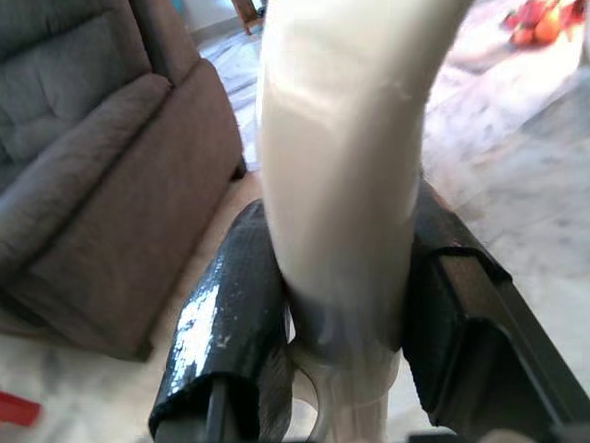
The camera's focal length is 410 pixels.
depth at the dustpan handle at pixel <344, 107> = 92 millimeters
point <516, 141> behind point <365, 169> (depth) = 1094 millimeters
point <381, 367> depth from viewpoint = 81 millimeters
measured depth of point <272, 282> = 71 millimeters
